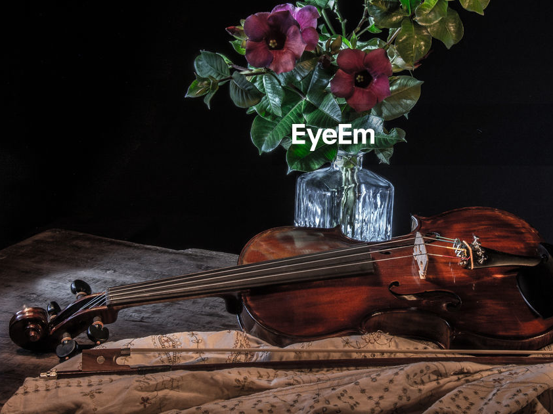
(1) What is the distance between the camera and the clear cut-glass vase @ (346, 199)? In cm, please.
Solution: It's roughly 127.0 cm from the lens.
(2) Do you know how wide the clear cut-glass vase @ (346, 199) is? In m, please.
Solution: It's about 0.123 m across.
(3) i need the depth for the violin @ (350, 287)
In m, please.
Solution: That's 1.102 m.
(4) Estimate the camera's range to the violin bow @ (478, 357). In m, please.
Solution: Around 1.043 m.
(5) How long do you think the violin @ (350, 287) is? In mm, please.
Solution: It's about 573 mm long.
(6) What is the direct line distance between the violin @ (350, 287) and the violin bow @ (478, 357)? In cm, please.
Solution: Best guess: 15.6 cm.
